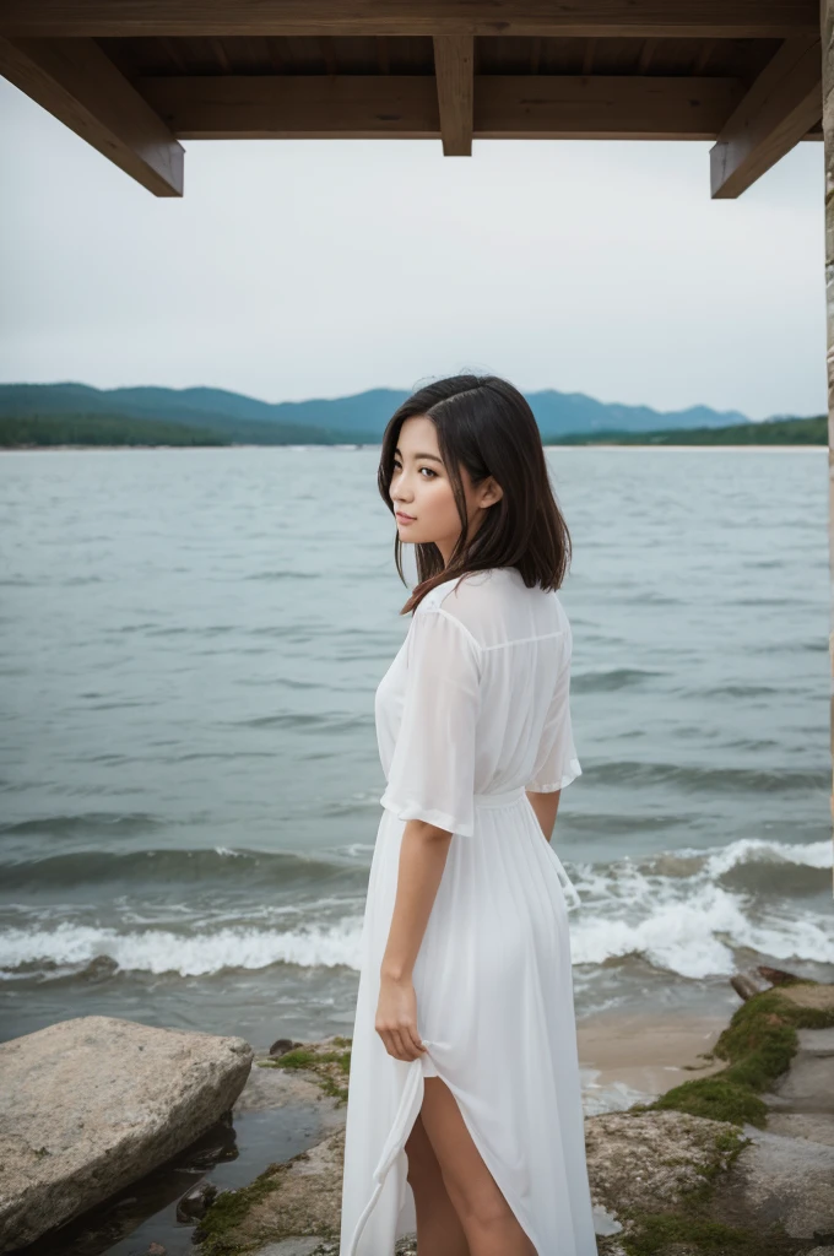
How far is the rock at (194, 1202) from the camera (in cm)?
300.0
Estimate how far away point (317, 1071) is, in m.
4.102
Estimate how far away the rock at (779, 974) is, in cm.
487.1
